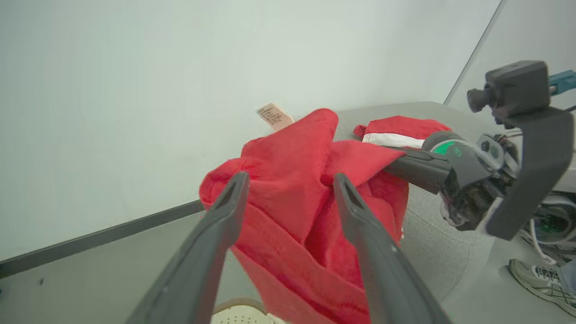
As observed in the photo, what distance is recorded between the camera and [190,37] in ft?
1.383

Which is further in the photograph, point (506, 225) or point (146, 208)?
point (146, 208)

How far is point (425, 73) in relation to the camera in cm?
109.5

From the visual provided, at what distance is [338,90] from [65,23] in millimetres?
707

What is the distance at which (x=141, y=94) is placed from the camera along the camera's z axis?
43.1 centimetres

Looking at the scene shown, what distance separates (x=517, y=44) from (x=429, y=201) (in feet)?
4.483

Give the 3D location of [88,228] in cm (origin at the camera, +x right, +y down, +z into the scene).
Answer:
(-51.7, 14.5, 53.5)

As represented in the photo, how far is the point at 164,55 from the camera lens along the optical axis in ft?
1.360

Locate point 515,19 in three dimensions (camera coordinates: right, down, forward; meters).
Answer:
(1.171, -0.794, 1.028)

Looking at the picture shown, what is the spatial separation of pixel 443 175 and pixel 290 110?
568 millimetres

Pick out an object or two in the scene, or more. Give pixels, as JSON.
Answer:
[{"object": "small white care label", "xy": [274, 116]}]

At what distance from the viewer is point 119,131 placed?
0.447 metres

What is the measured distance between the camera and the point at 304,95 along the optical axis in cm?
70.2

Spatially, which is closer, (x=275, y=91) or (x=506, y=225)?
(x=506, y=225)

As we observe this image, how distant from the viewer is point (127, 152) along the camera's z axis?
48.4 centimetres

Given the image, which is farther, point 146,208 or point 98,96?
point 146,208

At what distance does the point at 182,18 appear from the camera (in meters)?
0.394

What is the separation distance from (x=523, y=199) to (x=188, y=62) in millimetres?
544
